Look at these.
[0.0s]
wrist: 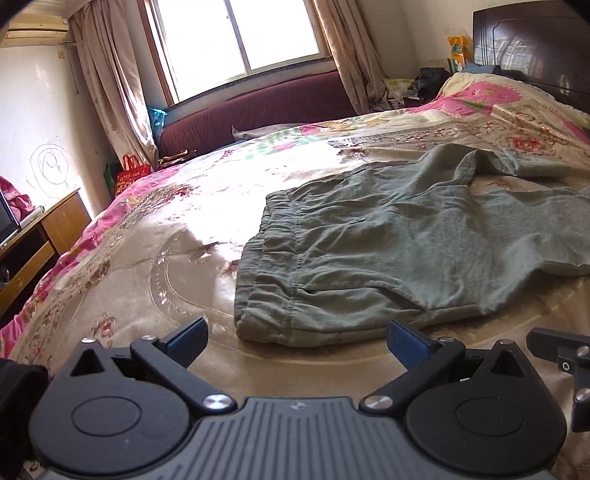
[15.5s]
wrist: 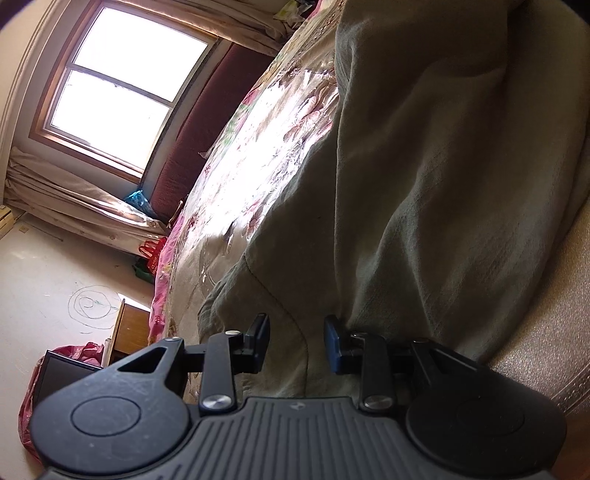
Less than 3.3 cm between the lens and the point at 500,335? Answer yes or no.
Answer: no
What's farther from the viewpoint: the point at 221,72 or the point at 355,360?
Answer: the point at 221,72
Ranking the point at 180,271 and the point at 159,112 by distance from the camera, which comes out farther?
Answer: the point at 159,112
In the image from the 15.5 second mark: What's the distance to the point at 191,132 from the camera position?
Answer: 186.2 cm
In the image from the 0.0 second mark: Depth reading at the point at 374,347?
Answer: 18.9 cm
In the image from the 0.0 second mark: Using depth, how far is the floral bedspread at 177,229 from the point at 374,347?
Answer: 38.3 cm
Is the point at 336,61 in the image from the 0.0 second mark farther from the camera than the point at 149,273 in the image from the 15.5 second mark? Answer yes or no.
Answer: no
